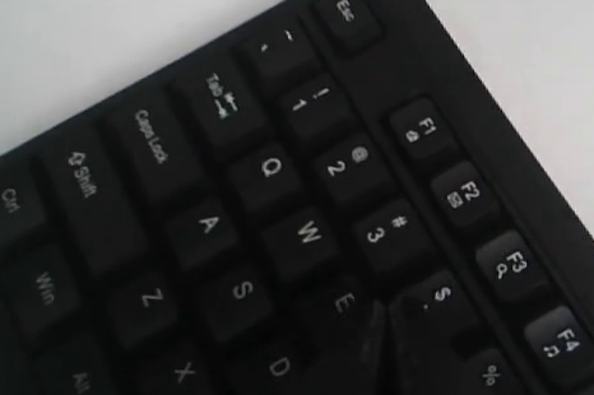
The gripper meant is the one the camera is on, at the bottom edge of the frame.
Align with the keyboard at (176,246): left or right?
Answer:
left
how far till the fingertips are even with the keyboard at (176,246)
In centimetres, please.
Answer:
3.2 centimetres
